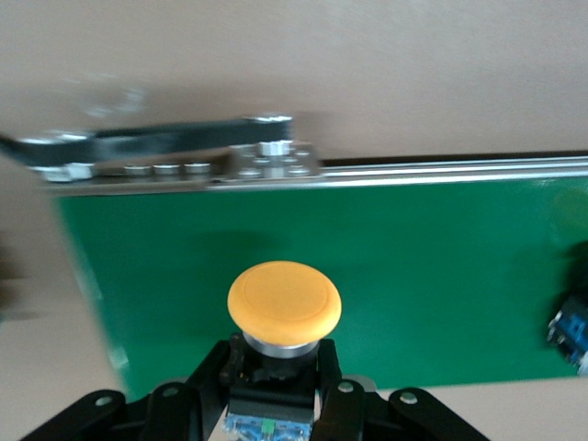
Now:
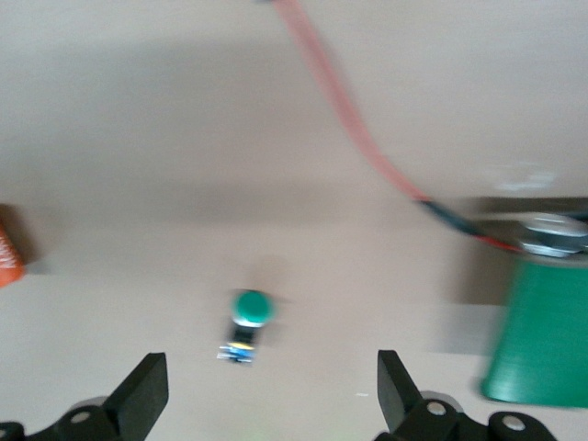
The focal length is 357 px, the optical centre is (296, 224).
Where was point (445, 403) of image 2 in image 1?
on the gripper
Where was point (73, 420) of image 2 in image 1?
on the gripper
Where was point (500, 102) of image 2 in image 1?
out of view
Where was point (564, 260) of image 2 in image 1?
[87, 188]
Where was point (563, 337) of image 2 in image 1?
[162, 305]
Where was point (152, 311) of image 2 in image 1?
out of view
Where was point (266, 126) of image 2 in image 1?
out of view
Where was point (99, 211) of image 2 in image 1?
out of view
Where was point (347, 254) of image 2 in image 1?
out of view
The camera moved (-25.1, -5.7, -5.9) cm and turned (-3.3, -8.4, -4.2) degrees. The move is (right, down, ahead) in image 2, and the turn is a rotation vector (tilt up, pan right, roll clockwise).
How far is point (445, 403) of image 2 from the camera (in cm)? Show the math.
Match in image 1: it moves with the camera, so can't triangulate
Estimated depth: about 10.4 cm
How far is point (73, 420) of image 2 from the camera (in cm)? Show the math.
Match in image 1: it moves with the camera, so can't triangulate
Estimated depth: about 10.1 cm
